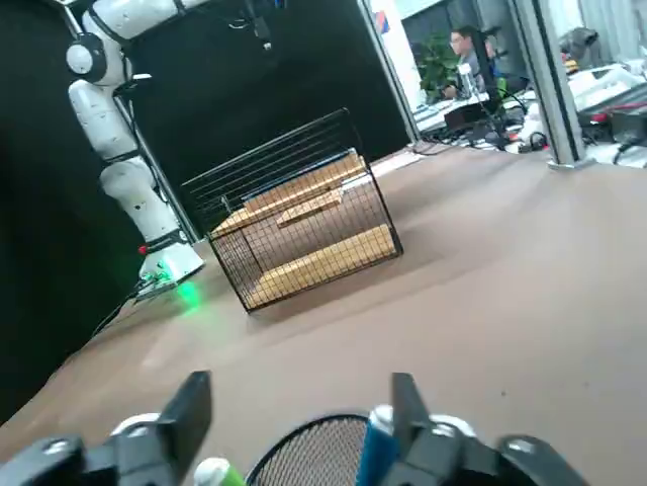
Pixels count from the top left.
Operator: If the gripper moves 0.95 cm in the direction it points, is it still short of the green marker at (214, 471), or not?
[a] No [b] Yes
Robot: b
Operator: Sideways distance, fingertips to the green marker at (214, 471)?
[a] right by 4.3 cm [b] left by 4.3 cm
Robot: b
